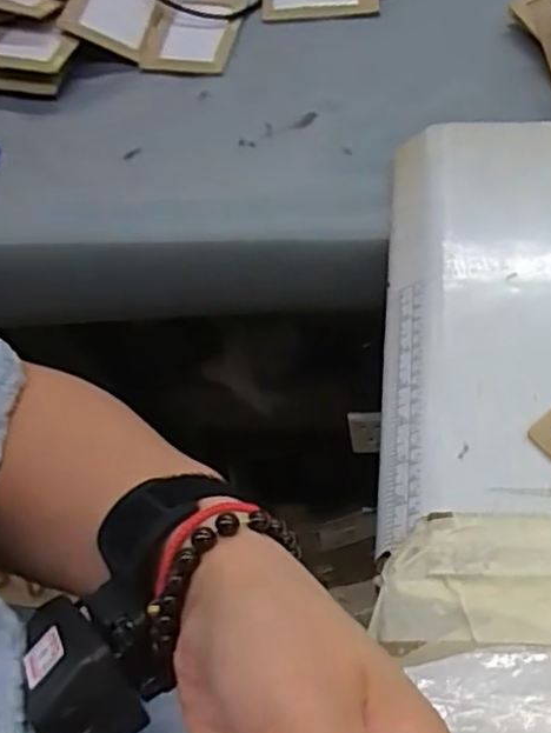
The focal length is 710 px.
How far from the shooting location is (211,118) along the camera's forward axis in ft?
2.079

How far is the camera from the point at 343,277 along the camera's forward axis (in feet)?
1.833

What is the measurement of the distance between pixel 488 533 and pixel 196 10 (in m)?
0.573

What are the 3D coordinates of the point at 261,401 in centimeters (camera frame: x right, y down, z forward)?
(-0.5, 4.4, 81.6)

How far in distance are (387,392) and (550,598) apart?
0.161 m

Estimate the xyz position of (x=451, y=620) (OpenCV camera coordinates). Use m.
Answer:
(0.089, 0.128, 0.333)

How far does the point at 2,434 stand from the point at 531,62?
1.760ft

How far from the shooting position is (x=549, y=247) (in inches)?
17.17

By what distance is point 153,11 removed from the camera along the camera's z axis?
0.704 meters

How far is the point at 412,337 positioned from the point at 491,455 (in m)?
0.100

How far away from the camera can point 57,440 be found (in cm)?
35.1

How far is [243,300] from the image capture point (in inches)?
23.54

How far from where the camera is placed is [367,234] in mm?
532

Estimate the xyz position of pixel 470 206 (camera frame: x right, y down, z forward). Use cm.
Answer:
(13.9, -11.0, 48.4)

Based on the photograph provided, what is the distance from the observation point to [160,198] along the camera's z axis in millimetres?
595

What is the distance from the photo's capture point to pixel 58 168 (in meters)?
0.631
